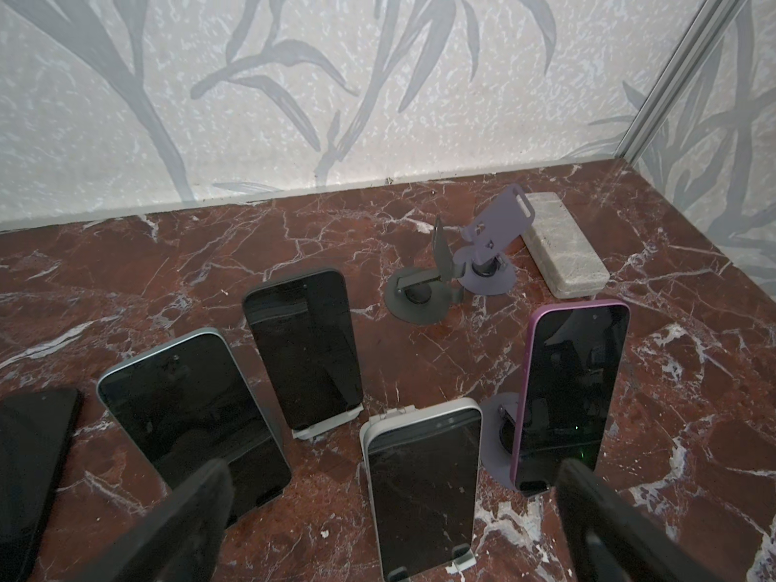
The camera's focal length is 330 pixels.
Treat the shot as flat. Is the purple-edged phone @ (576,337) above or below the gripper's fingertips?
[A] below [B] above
B
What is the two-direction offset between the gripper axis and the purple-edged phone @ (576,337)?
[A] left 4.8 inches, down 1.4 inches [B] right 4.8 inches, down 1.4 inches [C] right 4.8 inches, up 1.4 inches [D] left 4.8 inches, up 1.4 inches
B
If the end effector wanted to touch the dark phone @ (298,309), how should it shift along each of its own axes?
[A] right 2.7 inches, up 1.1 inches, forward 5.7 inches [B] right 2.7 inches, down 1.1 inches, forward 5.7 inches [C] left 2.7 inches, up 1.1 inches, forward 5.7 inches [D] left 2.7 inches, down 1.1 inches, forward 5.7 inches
D
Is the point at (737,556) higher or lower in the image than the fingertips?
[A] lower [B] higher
A
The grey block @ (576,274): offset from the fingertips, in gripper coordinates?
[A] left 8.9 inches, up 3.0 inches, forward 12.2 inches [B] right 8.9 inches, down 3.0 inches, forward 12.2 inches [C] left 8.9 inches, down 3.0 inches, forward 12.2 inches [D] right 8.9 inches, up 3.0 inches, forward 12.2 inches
B
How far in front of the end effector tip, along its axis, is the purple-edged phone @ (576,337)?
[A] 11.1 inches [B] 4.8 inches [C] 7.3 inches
B
